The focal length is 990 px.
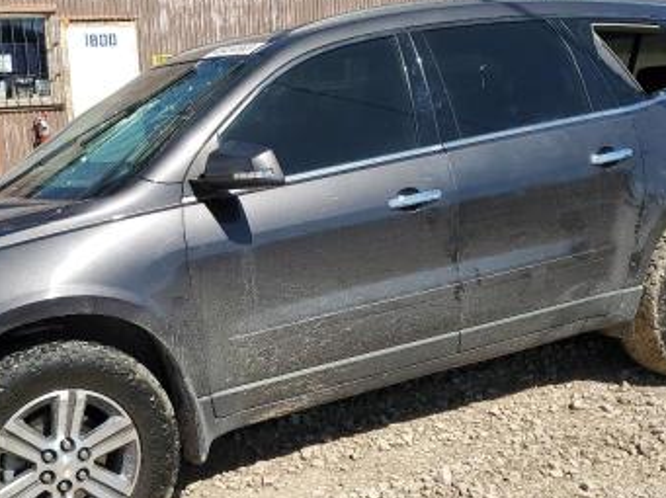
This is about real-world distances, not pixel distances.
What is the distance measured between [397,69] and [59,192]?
4.62 feet

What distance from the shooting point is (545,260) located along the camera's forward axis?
412cm

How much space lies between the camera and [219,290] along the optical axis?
11.2 feet

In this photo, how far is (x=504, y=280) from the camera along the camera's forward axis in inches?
158

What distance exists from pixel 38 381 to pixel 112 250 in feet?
1.62

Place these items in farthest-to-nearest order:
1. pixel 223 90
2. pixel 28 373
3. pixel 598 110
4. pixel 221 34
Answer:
pixel 221 34, pixel 598 110, pixel 223 90, pixel 28 373

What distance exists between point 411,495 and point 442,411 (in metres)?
0.85

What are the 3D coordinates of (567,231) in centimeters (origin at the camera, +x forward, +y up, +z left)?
(415, 7, -96)

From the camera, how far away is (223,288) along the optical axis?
11.2 feet

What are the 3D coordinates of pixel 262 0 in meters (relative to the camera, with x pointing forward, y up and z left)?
(15.88, 3.94, 1.13)

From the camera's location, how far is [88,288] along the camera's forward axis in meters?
3.16

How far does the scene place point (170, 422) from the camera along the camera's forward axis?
10.9 feet

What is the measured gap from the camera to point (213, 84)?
12.3ft

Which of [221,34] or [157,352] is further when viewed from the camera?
[221,34]

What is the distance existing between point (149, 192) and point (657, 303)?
7.68ft

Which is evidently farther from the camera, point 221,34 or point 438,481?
point 221,34

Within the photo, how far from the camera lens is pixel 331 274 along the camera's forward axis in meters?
3.61

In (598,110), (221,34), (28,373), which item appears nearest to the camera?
(28,373)

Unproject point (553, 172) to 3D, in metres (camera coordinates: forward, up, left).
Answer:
(4.11, 0.31, -0.89)

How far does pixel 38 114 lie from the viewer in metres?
14.3

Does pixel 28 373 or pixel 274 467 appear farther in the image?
pixel 274 467

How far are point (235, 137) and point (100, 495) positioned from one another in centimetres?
135

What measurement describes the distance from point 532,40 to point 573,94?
11.6 inches
